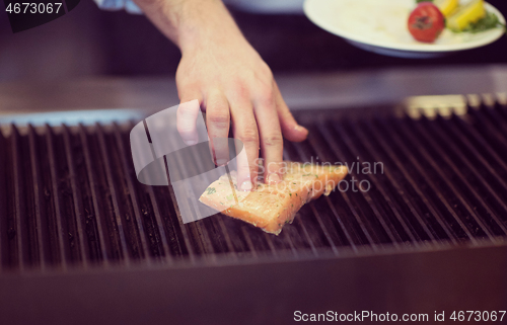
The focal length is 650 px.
What width must the gripper clear to close on the metal grate bar @ (18, 204)?
~1.1 cm.
